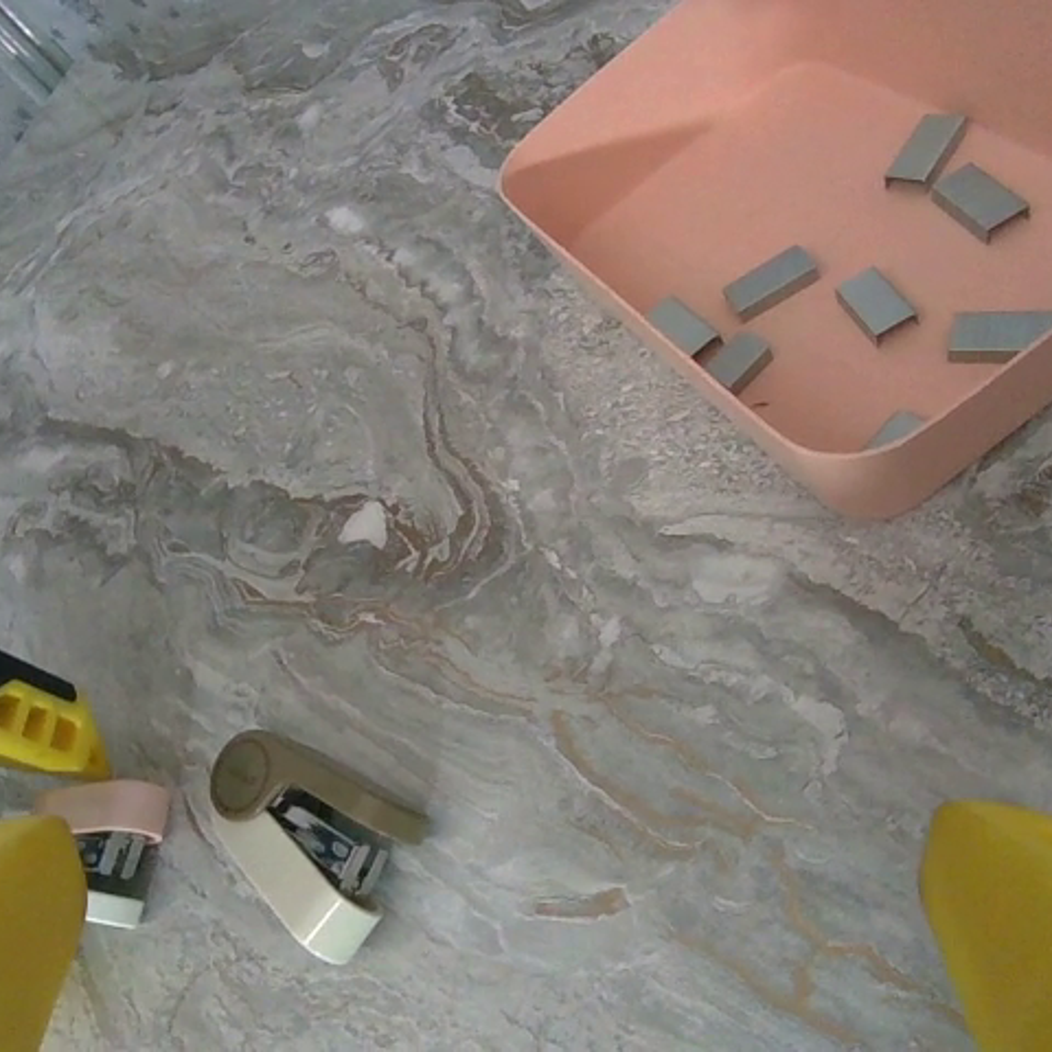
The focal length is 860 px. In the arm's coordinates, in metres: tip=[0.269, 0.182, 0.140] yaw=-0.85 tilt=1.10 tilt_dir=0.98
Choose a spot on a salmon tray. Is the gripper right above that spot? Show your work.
Salmon tray: at (733, 178)
Going straight down, the gripper lands at: (767, 970)
Gap right in the picture ≈ 0.037 m, ignoring height (the point only appears left of the landing spot because of the viewpoint)
Gap up in the picture ≈ 0.244 m
Picture right, in the arm's axes = (cos(yaw), sin(yaw)) = (cos(-0.85), sin(-0.85)) = (0.660, -0.751)
Picture up, in the arm's axes = (-sin(yaw), cos(yaw)) = (0.751, 0.660)
Move = gap right · picture right + gap up · picture up = 0.037 · (0.660, -0.751) + 0.244 · (0.751, 0.660) = (0.208, 0.133) m
New position = tip + move = (0.269, 0.182) + (0.208, 0.133) = (0.477, 0.315) m
Distance to move = √(0.208² + 0.133²) = 0.247 m
Lined up (within 0.02 m)? 0.247 ≥ 0.02, so no
